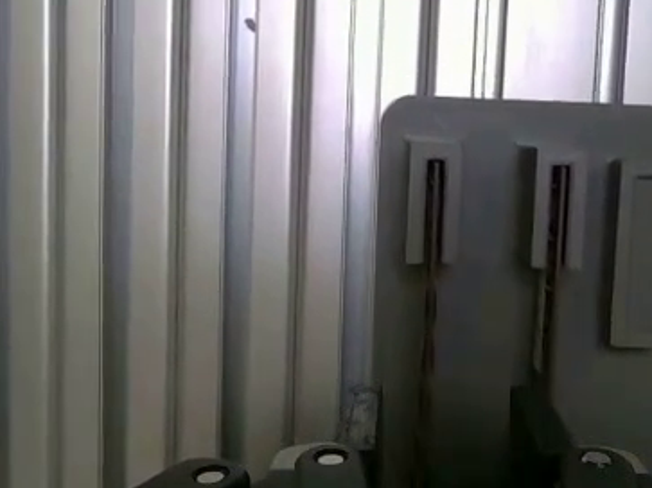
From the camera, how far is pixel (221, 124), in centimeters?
Roughly 23.3 centimeters
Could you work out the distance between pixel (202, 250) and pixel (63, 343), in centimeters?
Roughly 5.7 centimeters
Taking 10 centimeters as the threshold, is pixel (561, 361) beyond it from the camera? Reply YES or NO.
YES
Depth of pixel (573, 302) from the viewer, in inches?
Roughly 8.7 inches
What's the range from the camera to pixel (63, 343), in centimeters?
Roughly 24.7 centimeters
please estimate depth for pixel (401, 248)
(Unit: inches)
Roughly 8.8 inches
